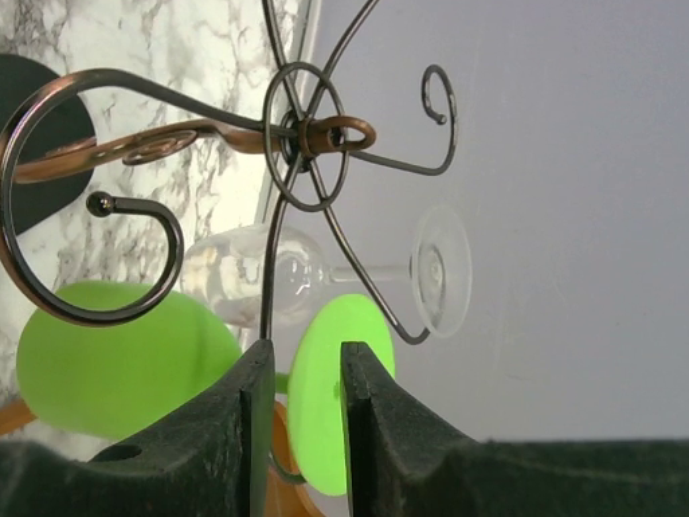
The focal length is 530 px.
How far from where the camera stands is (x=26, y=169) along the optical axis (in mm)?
275

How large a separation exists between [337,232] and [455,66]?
1.541 feet

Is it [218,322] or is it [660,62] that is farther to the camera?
[660,62]

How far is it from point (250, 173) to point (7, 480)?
63.7cm

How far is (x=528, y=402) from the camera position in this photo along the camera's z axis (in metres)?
0.487

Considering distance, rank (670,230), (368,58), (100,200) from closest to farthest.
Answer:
1. (100,200)
2. (670,230)
3. (368,58)

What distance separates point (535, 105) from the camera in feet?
1.853

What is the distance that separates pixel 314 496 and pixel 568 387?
0.287m

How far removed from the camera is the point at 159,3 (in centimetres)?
52.7

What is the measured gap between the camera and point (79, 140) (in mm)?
438

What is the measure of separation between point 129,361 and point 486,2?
1.948ft

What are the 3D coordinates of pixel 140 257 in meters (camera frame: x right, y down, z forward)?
(-0.201, -0.001, 0.515)

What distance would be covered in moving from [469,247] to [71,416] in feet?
1.383

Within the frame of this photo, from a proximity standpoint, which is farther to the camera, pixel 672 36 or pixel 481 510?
pixel 672 36

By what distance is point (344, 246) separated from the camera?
0.232 metres

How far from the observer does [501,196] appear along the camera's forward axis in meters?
0.556

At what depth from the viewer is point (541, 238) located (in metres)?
0.523

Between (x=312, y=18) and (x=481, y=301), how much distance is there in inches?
18.55

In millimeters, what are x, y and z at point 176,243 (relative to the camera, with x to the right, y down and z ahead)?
(-43, -4, 135)

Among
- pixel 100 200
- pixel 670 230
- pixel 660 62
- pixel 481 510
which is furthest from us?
pixel 660 62

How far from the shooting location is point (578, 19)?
567 mm

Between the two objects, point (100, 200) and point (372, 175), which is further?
point (372, 175)

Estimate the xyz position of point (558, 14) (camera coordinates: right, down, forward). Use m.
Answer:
(0.229, -0.261, 0.580)
